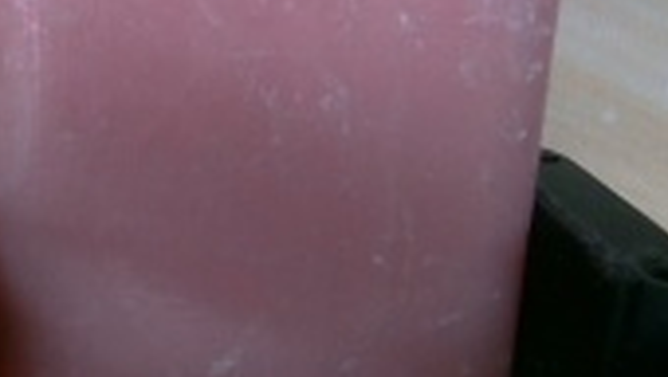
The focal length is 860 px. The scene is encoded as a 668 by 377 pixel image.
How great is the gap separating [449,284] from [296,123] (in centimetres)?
1.8

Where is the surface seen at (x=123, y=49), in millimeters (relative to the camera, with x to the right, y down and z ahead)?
(-15, -10, 61)

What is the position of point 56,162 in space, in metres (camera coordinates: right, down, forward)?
(-0.021, -0.002, 0.063)

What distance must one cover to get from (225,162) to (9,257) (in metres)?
0.020

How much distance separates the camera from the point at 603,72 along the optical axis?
6.07 inches

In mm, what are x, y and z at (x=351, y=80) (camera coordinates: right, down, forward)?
(1, -8, 64)

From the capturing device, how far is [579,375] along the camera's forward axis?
79mm

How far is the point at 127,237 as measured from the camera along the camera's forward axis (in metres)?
0.065

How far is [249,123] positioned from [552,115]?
101 millimetres

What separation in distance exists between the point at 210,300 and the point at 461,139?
0.075 ft

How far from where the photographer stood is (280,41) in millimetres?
62

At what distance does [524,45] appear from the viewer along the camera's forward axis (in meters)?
0.066

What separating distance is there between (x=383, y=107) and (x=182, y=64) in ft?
0.050

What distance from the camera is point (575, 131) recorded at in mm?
156

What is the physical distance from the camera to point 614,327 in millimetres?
74

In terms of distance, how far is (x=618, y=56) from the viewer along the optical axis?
154 millimetres

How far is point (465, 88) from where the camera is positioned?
0.066 metres
